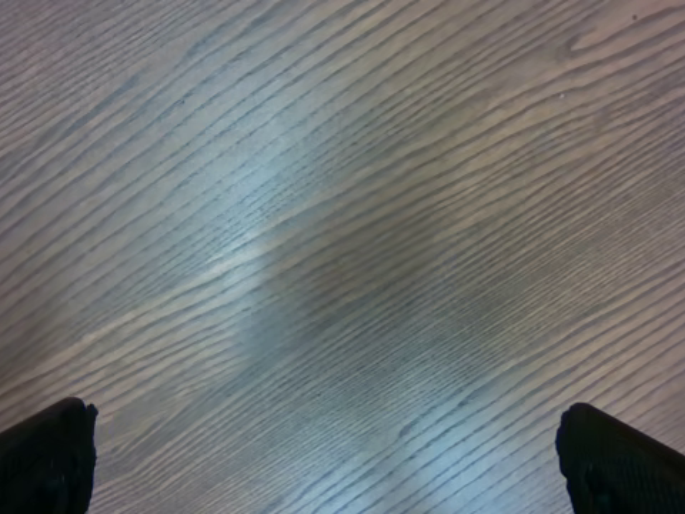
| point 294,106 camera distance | 29cm |
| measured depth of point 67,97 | 28cm |
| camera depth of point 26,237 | 28cm |
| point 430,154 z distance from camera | 29cm |
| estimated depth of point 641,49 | 30cm |
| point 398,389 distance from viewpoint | 31cm |
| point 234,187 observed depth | 29cm |
